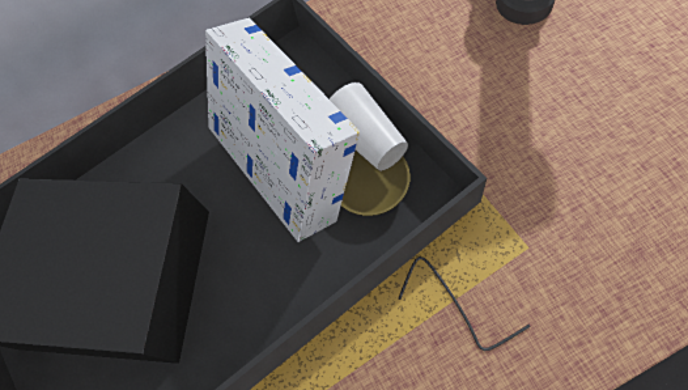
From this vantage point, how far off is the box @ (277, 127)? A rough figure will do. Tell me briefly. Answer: Looks like 570 millimetres.
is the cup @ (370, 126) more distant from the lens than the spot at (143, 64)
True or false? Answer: false
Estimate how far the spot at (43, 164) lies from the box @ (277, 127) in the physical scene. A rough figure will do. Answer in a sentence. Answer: I get 370 millimetres.
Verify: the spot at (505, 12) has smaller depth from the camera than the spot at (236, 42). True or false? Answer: false
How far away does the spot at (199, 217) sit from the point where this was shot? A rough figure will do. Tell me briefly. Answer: Maybe 710 millimetres.
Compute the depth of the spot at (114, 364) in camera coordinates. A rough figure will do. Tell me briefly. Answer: Estimated at 680 millimetres.
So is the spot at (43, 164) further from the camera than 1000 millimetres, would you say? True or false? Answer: false
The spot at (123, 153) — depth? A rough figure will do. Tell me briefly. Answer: Estimated at 795 millimetres.
